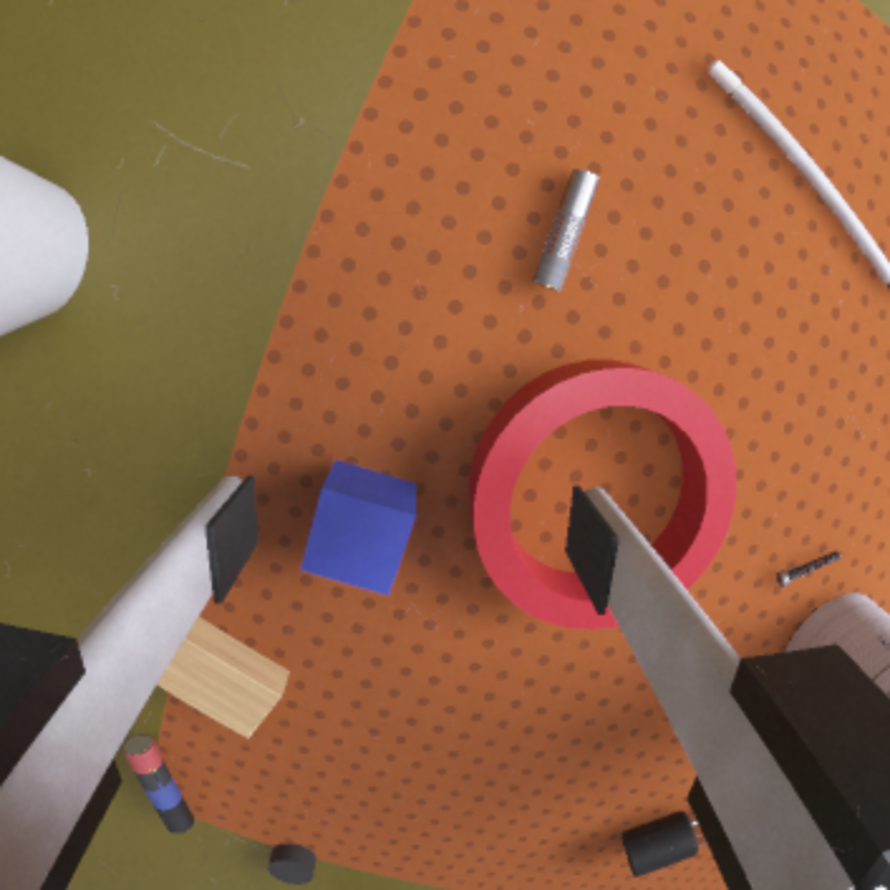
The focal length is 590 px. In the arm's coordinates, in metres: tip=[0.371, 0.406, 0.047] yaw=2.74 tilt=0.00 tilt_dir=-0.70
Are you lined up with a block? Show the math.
Block: at (361, 528)
Going straight down, the gripper lands at: (415, 443)
Offset right in the image ≈ -0.017 m
Offset up in the image ≈ -0.021 m
Image right, in the arm's axes = (cos(yaw), sin(yaw)) = (cos(2.74), sin(2.74)) = (-0.920, 0.391)
Image up, in the arm's axes = (-sin(yaw), cos(yaw)) = (-0.391, -0.920)
Move = offset right * image right + offset up * image up = -0.017 * (-0.920, 0.391) + (-0.021) * (-0.391, -0.920) = (0.024, 0.013) m
New position = tip + move = (0.371, 0.406) + (0.024, 0.013) = (0.395, 0.419) m
Length of the move = sqrt(0.024^2 + 0.013^2) = 0.027 m
Lined up (within 0.02 m)? 0.027 >= 0.02, so no
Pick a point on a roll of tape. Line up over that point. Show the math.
Roll of tape: at (548, 409)
Going straight down, the gripper lands at: (415, 443)
Offset right in the image ≈ 0.044 m
Offset up in the image ≈ 0.020 m
Image right, in the arm's axes = (cos(yaw), sin(yaw)) = (cos(2.74), sin(2.74)) = (-0.920, 0.391)
Image up, in the arm's axes = (-sin(yaw), cos(yaw)) = (-0.391, -0.920)
Move = offset right * image right + offset up * image up = 0.044 * (-0.920, 0.391) + 0.020 * (-0.391, -0.920) = (-0.048, -0.001) m
New position = tip + move = (0.371, 0.406) + (-0.048, -0.001) = (0.323, 0.405) m
Length of the move = sqrt((-0.048)^2 + (-0.001)^2) = 0.048 m
Lined up already (within 0.02 m)? 0.048 >= 0.02, so no
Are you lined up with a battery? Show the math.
Battery: at (566, 230)
Going straight down, the gripper lands at: (415, 443)
Offset right in the image ≈ 0.049 m
Offset up in the image ≈ 0.081 m
Image right, in the arm's axes = (cos(yaw), sin(yaw)) = (cos(2.74), sin(2.74)) = (-0.920, 0.391)
Image up, in the arm's axes = (-sin(yaw), cos(yaw)) = (-0.391, -0.920)
Move = offset right * image right + offset up * image up = 0.049 * (-0.920, 0.391) + 0.081 * (-0.391, -0.920) = (-0.077, -0.055) m
New position = tip + move = (0.371, 0.406) + (-0.077, -0.055) = (0.294, 0.351) m
Length of the move = sqrt((-0.077)^2 + (-0.055)^2) = 0.095 m
Lined up (within 0.02 m)? 0.095 >= 0.02, so no
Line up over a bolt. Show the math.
Bolt: at (805, 568)
Going straight down, the gripper lands at: (415, 443)
Offset right in the image ≈ 0.184 m
Offset up in the image ≈ -0.053 m
Image right, in the arm's axes = (cos(yaw), sin(yaw)) = (cos(2.74), sin(2.74)) = (-0.920, 0.391)
Image up, in the arm's axes = (-sin(yaw), cos(yaw)) = (-0.391, -0.920)
Move = offset right * image right + offset up * image up = 0.184 * (-0.920, 0.391) + (-0.053) * (-0.391, -0.920) = (-0.149, 0.121) m
New position = tip + move = (0.371, 0.406) + (-0.149, 0.121) = (0.222, 0.527) m
Length of the move = sqrt((-0.149)^2 + 0.121^2) = 0.192 m
Lined up already (within 0.02 m)? 0.192 >= 0.02, so no
